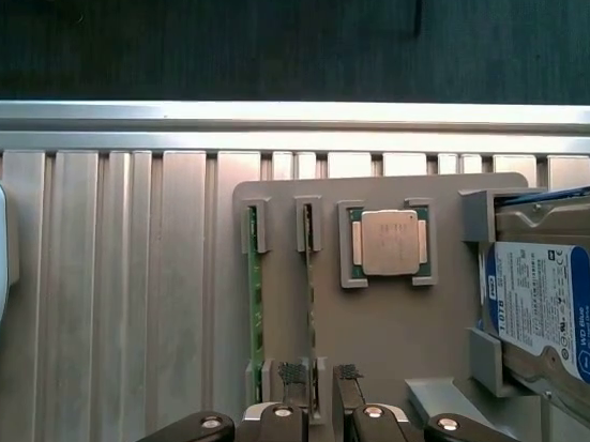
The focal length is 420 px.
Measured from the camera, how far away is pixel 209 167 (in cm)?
30.9

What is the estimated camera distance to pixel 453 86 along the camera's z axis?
116.5 centimetres

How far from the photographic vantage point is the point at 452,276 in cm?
29.4

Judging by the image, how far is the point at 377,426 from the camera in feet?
0.334

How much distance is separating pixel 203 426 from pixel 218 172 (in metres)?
0.224

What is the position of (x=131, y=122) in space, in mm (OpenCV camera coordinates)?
(-121, -73, 310)

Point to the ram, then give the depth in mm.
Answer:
(309, 293), 277 mm

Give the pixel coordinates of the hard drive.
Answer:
(557, 304)

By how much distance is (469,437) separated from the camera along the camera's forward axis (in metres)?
0.095

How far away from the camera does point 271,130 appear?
308 millimetres

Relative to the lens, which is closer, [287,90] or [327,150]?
[327,150]

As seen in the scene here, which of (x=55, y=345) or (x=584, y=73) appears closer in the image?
(x=55, y=345)

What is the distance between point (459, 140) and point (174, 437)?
0.278 meters

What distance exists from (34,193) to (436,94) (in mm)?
1090

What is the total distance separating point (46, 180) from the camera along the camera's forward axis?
0.310 meters

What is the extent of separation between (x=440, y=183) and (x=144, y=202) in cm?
21.4

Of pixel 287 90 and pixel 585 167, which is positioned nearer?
pixel 585 167

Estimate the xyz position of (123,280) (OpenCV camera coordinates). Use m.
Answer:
(-0.123, 0.043, 0.305)

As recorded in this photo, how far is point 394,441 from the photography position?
0.094 metres
